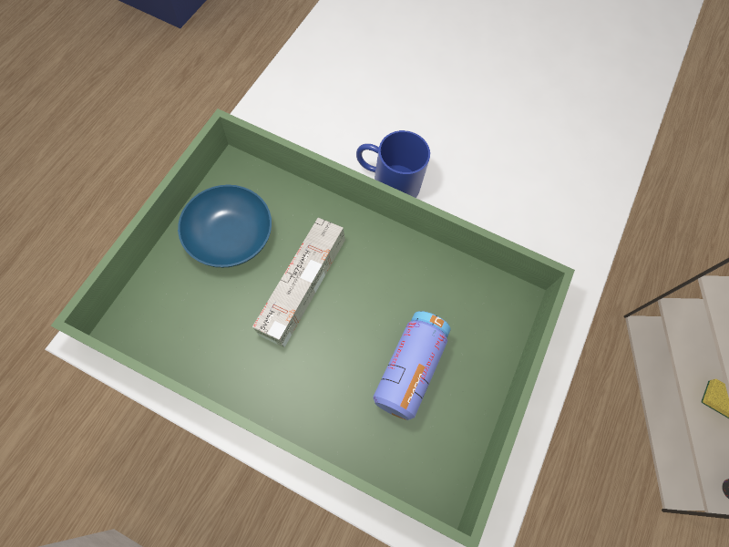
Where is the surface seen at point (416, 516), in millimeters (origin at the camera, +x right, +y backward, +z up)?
(62, -600, -288)

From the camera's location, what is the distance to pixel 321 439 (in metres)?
0.69

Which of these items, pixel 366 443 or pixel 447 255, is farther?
pixel 447 255

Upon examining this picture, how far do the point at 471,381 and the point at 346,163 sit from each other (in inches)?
16.27

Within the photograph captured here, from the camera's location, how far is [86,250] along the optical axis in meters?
1.64

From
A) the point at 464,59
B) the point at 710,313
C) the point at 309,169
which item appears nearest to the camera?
the point at 309,169

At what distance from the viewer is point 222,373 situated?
719 mm

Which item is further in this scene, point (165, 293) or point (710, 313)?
point (710, 313)

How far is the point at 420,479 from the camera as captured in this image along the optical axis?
682mm

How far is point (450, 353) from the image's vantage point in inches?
29.54

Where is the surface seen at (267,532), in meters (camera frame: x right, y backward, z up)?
(-0.262, -1.367, -0.700)

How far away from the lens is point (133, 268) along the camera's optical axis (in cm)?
75.9

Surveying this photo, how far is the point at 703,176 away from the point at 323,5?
5.355ft

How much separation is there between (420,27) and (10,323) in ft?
4.75

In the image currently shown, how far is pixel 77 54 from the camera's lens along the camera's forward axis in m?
1.93

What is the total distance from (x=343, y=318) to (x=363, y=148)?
10.50 inches

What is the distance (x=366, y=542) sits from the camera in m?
1.37

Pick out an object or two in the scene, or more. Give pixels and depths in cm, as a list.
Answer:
- jar (412, 366): 67.7 cm
- box (300, 283): 73.3 cm
- mug (401, 159): 84.9 cm
- bowl (224, 226): 80.1 cm
